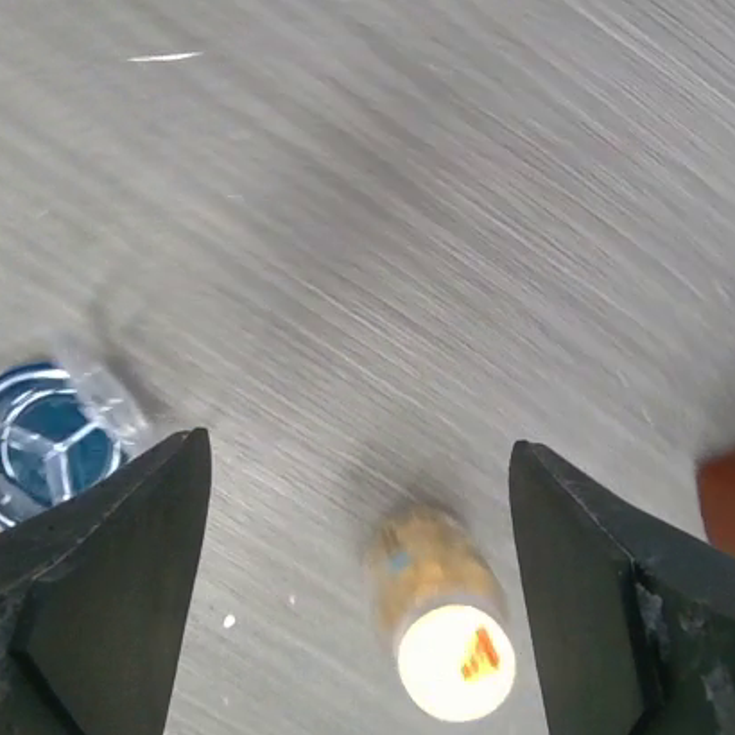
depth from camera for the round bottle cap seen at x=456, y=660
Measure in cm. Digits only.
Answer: 25.0
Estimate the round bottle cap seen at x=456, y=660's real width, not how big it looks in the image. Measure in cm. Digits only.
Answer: 3.7
